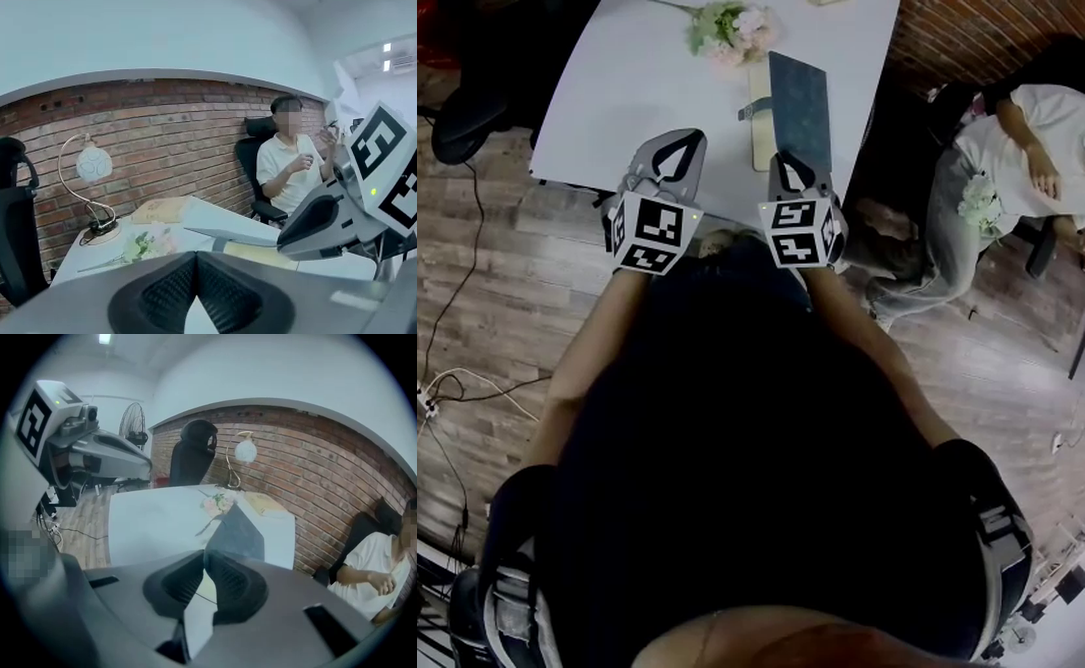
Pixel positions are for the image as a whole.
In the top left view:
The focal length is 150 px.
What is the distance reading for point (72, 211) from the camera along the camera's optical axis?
1.813 ft

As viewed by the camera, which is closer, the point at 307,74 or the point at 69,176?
the point at 69,176

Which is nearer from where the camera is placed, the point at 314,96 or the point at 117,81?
the point at 117,81

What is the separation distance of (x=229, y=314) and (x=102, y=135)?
2.691ft

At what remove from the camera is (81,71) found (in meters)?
0.48

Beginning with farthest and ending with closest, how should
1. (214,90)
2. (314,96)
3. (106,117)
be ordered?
(314,96) → (214,90) → (106,117)

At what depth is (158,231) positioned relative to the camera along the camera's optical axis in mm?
326

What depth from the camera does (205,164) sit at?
0.95 metres

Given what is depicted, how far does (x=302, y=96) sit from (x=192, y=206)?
6.537 ft

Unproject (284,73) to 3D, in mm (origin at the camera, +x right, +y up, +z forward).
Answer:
(731, 905, 1294)

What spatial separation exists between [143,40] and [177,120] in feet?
1.54

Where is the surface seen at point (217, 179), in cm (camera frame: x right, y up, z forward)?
(6.3, -8.3, 99.7)

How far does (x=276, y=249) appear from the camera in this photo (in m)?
0.18

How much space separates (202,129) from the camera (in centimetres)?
94.7

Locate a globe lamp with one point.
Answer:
[93, 164]

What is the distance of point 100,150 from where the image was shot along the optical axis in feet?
1.61

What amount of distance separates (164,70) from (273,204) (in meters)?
0.99

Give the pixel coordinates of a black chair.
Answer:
(8, 216)

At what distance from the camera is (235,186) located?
107.5 centimetres
